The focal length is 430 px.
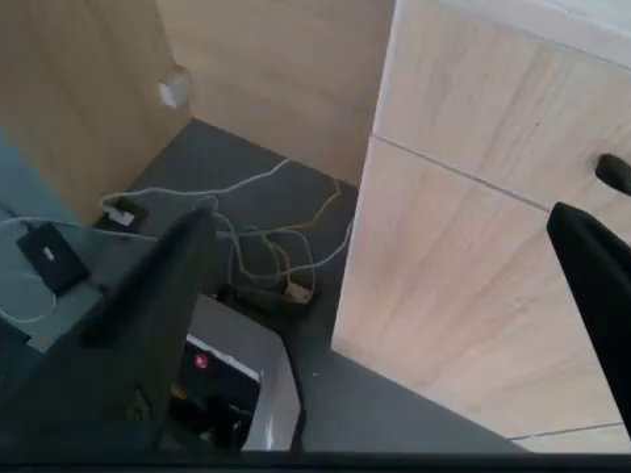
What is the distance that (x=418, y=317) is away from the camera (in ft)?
2.215

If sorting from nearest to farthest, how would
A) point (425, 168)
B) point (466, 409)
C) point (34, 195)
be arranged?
point (425, 168) → point (466, 409) → point (34, 195)

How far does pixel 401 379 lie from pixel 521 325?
19.85 inches

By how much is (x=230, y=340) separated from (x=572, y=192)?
2.440 feet

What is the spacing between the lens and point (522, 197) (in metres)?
0.357

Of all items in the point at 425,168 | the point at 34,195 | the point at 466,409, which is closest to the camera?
the point at 425,168

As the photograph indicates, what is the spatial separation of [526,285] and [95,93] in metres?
1.047

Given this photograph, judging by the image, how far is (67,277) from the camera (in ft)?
3.962

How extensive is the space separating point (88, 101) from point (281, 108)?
1.517ft

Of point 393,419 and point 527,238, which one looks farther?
point 393,419

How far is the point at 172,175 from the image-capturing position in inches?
52.66

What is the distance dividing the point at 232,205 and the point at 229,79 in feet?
1.154

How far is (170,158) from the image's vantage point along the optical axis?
1358 millimetres

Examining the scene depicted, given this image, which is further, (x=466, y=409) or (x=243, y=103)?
(x=243, y=103)

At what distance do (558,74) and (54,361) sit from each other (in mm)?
283

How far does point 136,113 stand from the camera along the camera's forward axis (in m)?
1.216

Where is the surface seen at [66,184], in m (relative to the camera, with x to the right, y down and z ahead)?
(-0.619, -0.129, 1.127)

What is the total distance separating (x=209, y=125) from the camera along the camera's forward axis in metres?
1.416

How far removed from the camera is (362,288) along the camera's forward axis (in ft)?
2.232

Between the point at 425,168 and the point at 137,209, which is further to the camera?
the point at 137,209

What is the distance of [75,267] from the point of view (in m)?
1.217

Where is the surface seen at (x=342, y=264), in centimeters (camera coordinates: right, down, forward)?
(7.4, 7.9, 119.8)

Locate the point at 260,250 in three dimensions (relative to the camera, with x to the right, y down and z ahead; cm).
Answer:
(-15.3, 4.0, 123.6)
